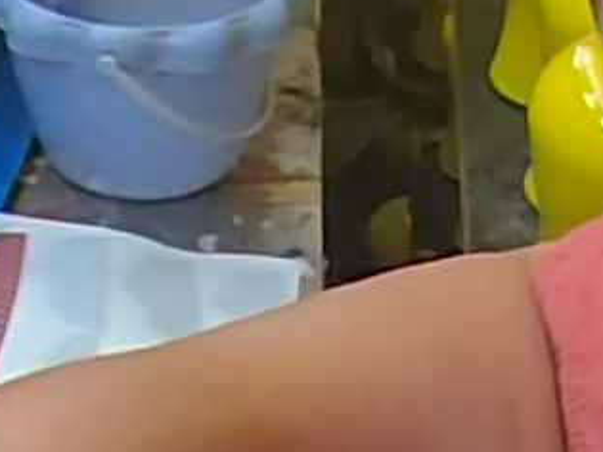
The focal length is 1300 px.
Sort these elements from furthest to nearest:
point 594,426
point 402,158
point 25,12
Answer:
point 402,158 > point 25,12 > point 594,426

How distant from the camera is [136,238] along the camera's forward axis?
2.112ft

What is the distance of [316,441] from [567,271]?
0.330ft

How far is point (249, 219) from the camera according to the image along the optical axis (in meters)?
0.679

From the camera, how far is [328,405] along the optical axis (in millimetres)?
272

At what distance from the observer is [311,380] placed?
0.892 feet

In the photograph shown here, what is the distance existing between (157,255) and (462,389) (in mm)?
357

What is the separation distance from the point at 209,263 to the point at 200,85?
92 mm

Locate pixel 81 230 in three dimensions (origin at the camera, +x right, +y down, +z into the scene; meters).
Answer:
(-0.107, 0.002, 0.637)

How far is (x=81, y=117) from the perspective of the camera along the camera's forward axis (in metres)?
0.637

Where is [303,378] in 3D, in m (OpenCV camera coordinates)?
(0.000, 0.032, 0.270)

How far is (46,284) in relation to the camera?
609mm

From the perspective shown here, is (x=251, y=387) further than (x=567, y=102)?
No

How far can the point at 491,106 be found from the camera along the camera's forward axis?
2.969 ft

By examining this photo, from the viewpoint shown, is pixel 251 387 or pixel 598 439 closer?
pixel 251 387

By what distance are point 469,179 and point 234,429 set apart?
609mm

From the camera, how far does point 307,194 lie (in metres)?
0.706

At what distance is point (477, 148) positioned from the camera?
0.852 metres

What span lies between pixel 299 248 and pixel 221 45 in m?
0.119

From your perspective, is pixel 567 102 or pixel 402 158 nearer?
pixel 567 102

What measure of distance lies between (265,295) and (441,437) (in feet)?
1.171

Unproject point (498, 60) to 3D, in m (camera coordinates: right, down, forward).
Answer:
(0.141, -0.118, 0.928)

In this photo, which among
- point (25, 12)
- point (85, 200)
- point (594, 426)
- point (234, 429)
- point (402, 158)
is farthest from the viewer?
point (402, 158)
